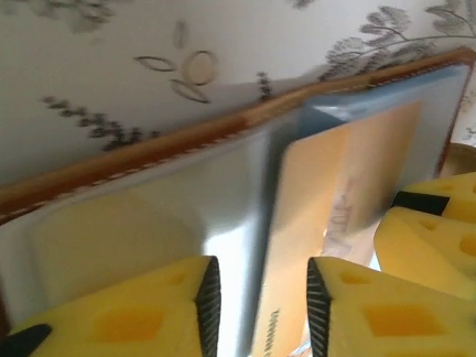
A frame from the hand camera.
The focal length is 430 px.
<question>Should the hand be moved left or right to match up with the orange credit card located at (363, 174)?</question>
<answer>right</answer>
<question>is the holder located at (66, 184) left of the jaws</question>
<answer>Yes.</answer>
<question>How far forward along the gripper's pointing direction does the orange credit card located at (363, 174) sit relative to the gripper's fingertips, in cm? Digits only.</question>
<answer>3</answer>
